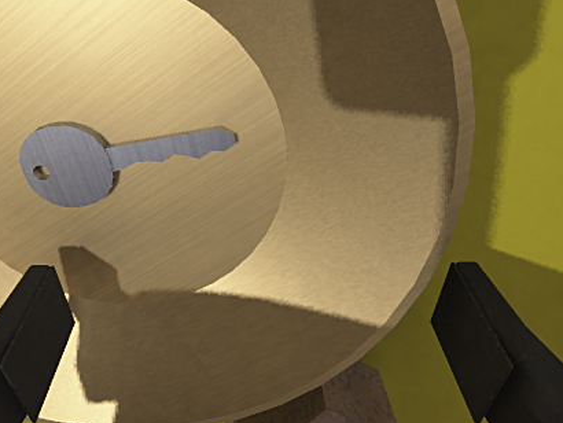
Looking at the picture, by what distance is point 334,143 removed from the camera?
9.9 centimetres

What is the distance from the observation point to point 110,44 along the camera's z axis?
3.42 inches

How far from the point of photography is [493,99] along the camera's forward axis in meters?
0.108

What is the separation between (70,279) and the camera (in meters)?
0.120

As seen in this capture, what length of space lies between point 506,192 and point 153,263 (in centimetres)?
9.9

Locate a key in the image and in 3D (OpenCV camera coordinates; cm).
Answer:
(98, 162), at (-4.5, -1.2, 9.8)

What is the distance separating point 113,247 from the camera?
0.116 meters

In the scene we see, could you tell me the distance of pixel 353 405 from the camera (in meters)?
0.134

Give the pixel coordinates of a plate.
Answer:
[125, 48]

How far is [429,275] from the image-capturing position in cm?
10.5

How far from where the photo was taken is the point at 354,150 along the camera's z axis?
9.8 cm

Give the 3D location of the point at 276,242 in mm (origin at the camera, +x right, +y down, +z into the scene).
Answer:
(-2, 8, 118)

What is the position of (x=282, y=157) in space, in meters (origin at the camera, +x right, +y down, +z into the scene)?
(0.000, -0.014, 0.106)
